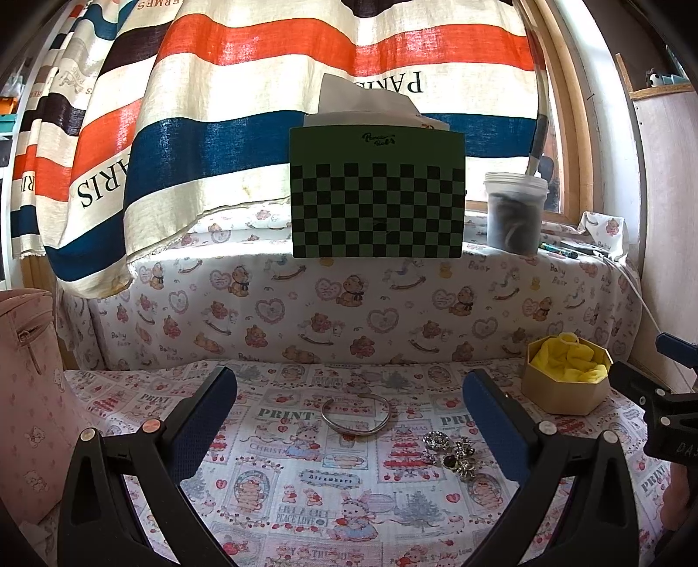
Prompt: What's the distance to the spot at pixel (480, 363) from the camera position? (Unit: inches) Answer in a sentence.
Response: The distance between the lens and the spot at pixel (480, 363) is 12 in.

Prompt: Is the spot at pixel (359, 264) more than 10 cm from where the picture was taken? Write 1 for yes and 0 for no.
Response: 1

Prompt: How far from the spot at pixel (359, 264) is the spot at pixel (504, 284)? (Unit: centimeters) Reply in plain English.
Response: Straight-line distance, the spot at pixel (504, 284) to the spot at pixel (359, 264): 18 cm.

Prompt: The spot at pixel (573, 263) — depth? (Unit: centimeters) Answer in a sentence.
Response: The camera is separated from the spot at pixel (573, 263) by 27 cm.

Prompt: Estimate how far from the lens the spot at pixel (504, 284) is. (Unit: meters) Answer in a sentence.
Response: The range from the camera to the spot at pixel (504, 284) is 0.29 m.

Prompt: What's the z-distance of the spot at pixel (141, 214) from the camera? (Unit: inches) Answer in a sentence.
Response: Looking through the camera, the spot at pixel (141, 214) is about 7 in away.

